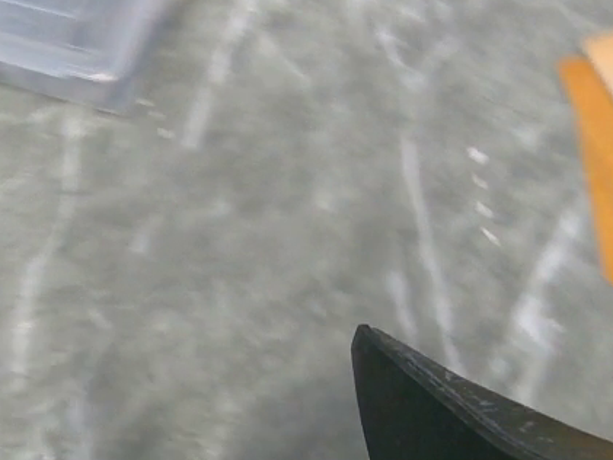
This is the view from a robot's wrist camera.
the surface at (x=513, y=217) depth from viewpoint: 22.9 cm
the surface at (x=18, y=288) depth from viewpoint: 20.8 cm
the surface at (x=117, y=380) depth from viewpoint: 20.1 cm
the surface at (x=562, y=434) depth from viewpoint: 9.1 cm
the surface at (x=213, y=127) depth from viewpoint: 23.4 cm
the surface at (x=147, y=221) depth from viewpoint: 22.0 cm
the surface at (x=607, y=40) depth value: 25.2 cm
